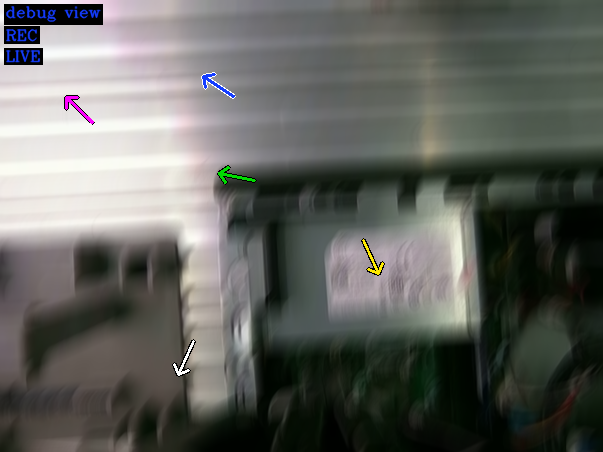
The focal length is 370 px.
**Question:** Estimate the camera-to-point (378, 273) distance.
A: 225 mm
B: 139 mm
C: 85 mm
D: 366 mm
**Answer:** A

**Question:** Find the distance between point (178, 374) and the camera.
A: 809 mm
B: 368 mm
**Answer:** B

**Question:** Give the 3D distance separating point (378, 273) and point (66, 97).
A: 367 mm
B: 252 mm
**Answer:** A

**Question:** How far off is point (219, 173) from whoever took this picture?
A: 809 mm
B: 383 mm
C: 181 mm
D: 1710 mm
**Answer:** B

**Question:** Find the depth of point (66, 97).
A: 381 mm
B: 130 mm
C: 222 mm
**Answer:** A

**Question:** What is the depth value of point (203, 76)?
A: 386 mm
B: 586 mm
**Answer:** A

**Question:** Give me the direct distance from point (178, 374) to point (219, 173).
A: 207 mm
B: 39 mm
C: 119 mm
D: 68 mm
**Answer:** A

